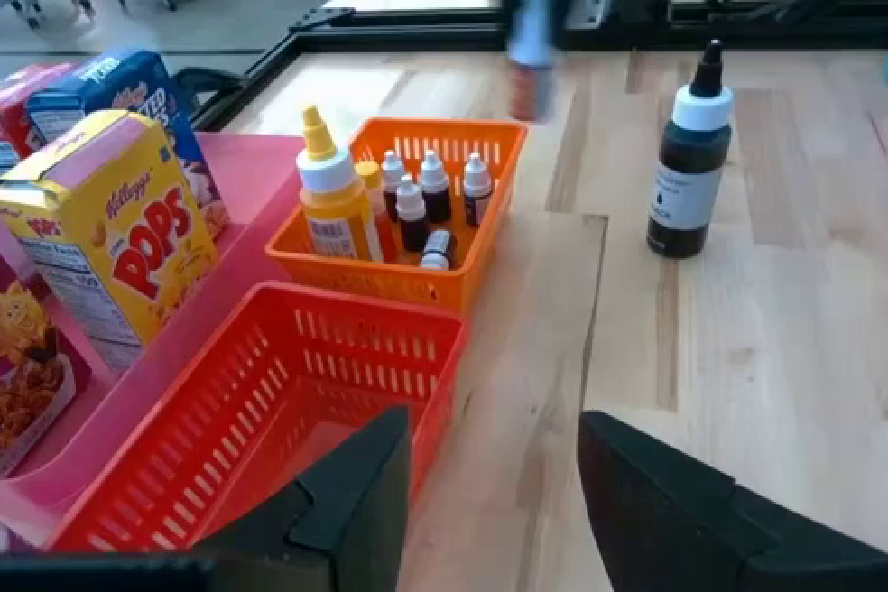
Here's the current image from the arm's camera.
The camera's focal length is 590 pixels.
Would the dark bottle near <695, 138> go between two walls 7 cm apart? yes
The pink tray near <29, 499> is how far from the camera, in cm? About 21.1 cm.
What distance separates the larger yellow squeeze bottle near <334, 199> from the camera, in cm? The larger yellow squeeze bottle near <334, 199> sits about 29.2 cm away.
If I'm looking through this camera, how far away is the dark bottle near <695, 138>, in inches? It's roughly 11.9 in from the lens.
